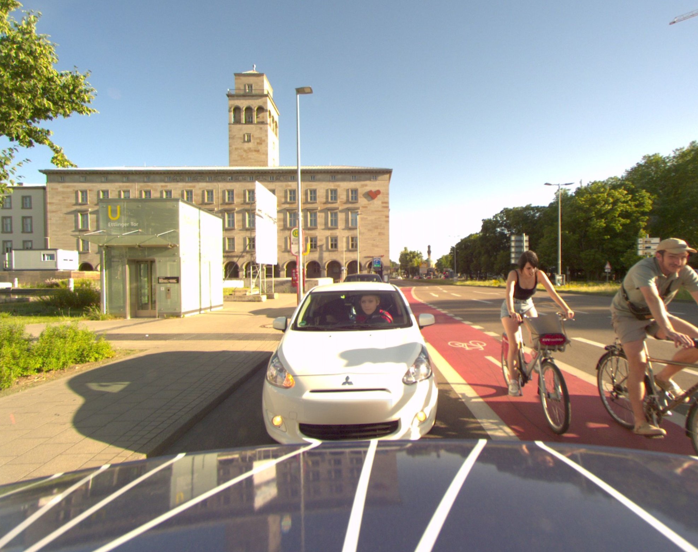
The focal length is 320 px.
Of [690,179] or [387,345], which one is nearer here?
[387,345]

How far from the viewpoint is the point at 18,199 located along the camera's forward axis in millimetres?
63682

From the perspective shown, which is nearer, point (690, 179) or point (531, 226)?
point (690, 179)

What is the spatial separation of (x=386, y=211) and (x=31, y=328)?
49.7m

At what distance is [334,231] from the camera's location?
56.4 m

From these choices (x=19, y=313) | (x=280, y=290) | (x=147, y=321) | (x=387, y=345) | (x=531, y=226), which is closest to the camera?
(x=387, y=345)

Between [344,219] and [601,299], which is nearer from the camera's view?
[601,299]

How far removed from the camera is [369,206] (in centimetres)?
5595

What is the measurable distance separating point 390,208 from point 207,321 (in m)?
49.0

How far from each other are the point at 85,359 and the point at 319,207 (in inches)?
2052

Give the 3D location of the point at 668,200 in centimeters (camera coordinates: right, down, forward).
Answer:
(5671, -1339, 5242)

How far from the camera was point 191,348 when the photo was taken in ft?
24.6

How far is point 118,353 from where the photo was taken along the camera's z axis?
23.5ft

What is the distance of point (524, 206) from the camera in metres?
70.3

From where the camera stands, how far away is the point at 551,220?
65975mm

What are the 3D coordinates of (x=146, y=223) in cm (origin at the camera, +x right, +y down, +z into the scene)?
(-699, -183, 1188)

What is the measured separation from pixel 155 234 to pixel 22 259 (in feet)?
172

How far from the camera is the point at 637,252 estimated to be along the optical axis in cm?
3356

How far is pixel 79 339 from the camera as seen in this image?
21.2 ft

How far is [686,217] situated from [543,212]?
2396cm

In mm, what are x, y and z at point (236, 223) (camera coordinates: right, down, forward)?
(-19083, -8968, 57470)

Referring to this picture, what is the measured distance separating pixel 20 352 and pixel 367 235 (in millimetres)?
51313

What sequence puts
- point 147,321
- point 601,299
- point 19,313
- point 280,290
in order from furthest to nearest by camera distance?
1. point 280,290
2. point 601,299
3. point 19,313
4. point 147,321
